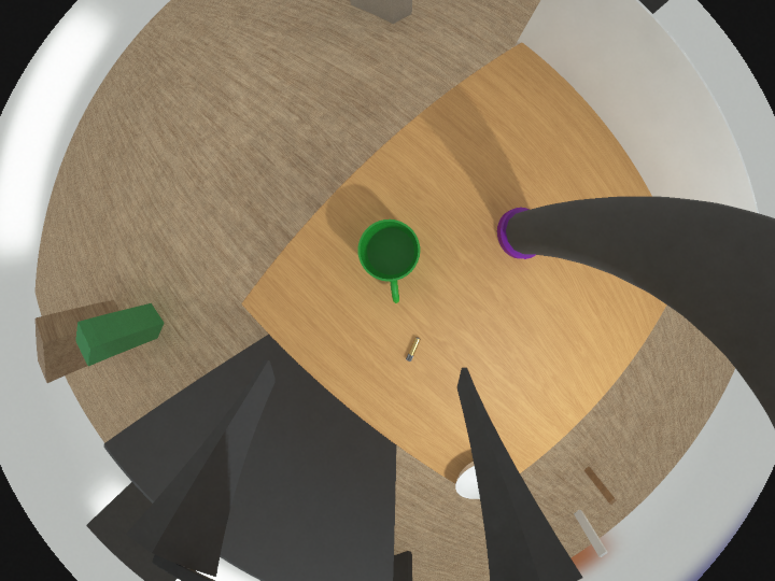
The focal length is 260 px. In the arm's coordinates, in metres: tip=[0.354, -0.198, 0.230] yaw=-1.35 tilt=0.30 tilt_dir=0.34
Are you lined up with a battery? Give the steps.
Battery: pixel (412, 349)
Spot straight below the gripper: (386, 295)
Gap right in the image ≈ 0.046 m
Gap up in the image ≈ -0.091 m
Image right, in the arm's axes = (cos(yaw), sin(yaw)) = (cos(-1.35), sin(-1.35)) = (0.219, -0.976)
Image up, in the arm's axes = (-sin(yaw), cos(yaw)) = (0.976, 0.219)
Move = gap right * image right + gap up * image up = 0.046 * (0.219, -0.976) + (-0.091) * (0.976, 0.219) = (-0.079, -0.065) m
New position = tip + move = (0.354, -0.198) + (-0.079, -0.065) = (0.275, -0.263) m
Distance to move = sqrt((-0.079)^2 + (-0.065)^2) = 0.102 m
Lined up (within 0.02 m)? 0.102 >= 0.02, so no
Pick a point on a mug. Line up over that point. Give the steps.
Mug: pixel (389, 252)
Spot straight below the gripper: (386, 295)
Gap right in the image ≈ 0.002 m
Gap up in the image ≈ 0.072 m
Image right, in the arm's axes = (cos(yaw), sin(yaw)) = (cos(-1.35), sin(-1.35)) = (0.219, -0.976)
Image up, in the arm's axes = (-sin(yaw), cos(yaw)) = (0.976, 0.219)
Move = gap right * image right + gap up * image up = 0.002 * (0.219, -0.976) + 0.072 * (0.976, 0.219) = (0.071, 0.014) m
New position = tip + move = (0.354, -0.198) + (0.071, 0.014) = (0.425, -0.184) m
Distance to move = sqrt(0.071^2 + 0.014^2) = 0.072 m
Lined up before the move (within 0.02 m)? 0.072 >= 0.02, so no
